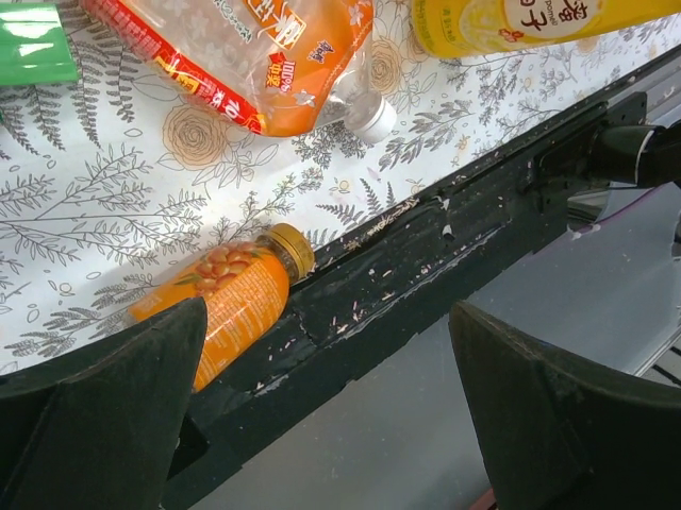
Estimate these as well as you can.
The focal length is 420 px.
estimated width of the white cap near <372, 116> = 3.0 centimetres
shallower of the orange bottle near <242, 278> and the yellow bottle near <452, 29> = the orange bottle
